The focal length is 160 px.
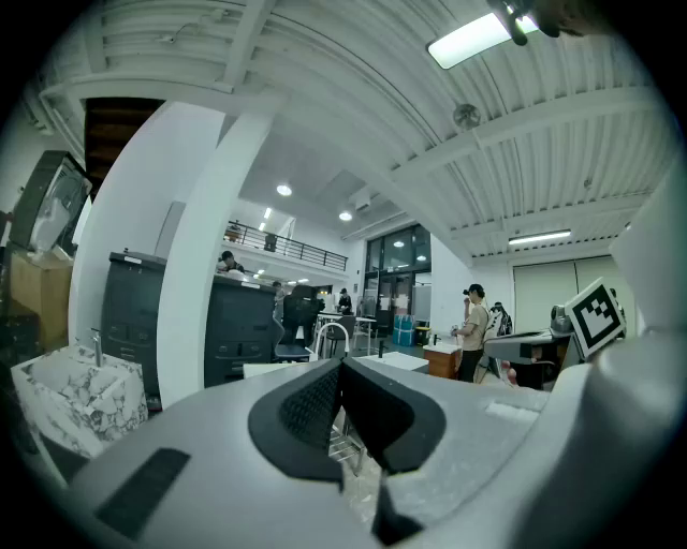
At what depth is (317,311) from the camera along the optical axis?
6.720 ft

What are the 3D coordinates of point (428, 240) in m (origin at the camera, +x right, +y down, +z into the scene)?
(2.990, -1.279, 5.162)

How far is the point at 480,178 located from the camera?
144.6 centimetres

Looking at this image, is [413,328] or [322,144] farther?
[413,328]

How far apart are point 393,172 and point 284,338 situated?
2376 mm

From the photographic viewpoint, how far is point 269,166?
13.698ft

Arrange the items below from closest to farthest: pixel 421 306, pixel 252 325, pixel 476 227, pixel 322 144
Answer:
pixel 252 325
pixel 322 144
pixel 476 227
pixel 421 306

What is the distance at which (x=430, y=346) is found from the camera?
2.114m

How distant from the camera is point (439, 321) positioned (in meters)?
4.223

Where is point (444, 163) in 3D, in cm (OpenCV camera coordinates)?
(103.3, -115.2, 127.7)

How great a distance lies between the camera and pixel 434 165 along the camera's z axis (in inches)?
52.79

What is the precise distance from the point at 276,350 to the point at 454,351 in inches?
88.45

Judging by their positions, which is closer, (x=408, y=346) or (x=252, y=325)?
(x=252, y=325)

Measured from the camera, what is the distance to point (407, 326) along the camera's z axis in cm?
424.2

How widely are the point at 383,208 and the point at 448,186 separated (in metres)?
4.222

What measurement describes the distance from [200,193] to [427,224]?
9.090 feet

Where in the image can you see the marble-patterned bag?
(76, 391)

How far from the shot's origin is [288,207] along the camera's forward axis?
232.07 inches
